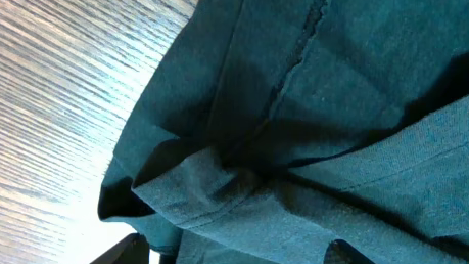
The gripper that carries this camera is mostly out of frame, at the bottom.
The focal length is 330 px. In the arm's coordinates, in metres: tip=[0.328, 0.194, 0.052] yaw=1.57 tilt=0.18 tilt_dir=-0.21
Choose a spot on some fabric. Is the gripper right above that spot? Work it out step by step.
Fabric: pixel (347, 118)
Spot straight below the gripper: (242, 141)
Offset right in the image ≈ 0.042 m
Offset up in the image ≈ 0.012 m
Image right, in the arm's axes = (cos(yaw), sin(yaw)) = (cos(1.57), sin(1.57)) = (0.001, 1.000)
Image up, in the arm's axes = (-sin(yaw), cos(yaw)) = (-1.000, 0.001)
Move = offset right × image right + offset up × image up = 0.042 × (0.001, 1.000) + 0.012 × (-1.000, 0.001) = (-0.012, 0.042) m
Target = tip + move = (0.328, 0.194) + (-0.012, 0.042) = (0.316, 0.236) m
Length of the move = √((-0.012)² + 0.042²) = 0.044 m
Lined up (within 0.02 m)? 0.044 ≥ 0.02, so no
